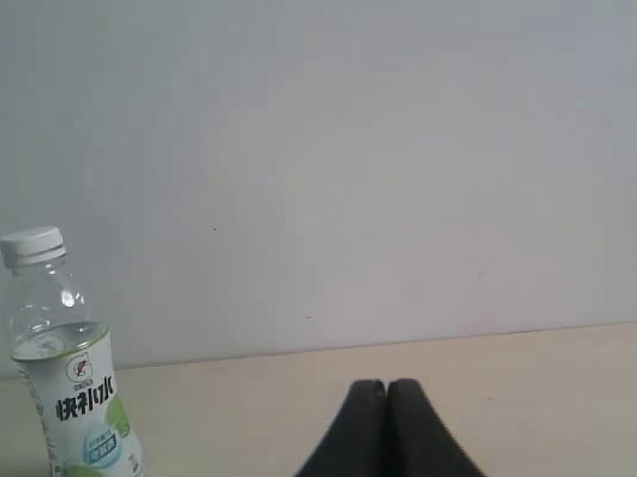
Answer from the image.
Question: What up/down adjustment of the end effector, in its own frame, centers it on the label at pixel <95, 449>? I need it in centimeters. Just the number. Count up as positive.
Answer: -22.7

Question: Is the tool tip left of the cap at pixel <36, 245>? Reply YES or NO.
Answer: NO.

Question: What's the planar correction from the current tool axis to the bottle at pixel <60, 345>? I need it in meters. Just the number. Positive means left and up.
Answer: [0.233, -0.138]

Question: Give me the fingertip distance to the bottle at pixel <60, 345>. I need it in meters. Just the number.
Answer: 0.398

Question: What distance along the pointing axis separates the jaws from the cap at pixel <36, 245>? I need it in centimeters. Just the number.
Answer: 30.0

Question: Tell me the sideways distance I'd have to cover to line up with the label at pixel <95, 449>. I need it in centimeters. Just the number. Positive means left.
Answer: 22.1

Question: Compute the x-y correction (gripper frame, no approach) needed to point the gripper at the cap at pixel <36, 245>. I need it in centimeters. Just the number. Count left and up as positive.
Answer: [24.0, -6.3]

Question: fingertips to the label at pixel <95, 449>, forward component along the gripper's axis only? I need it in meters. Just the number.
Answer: 0.288

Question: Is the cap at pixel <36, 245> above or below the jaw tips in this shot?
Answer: Above.

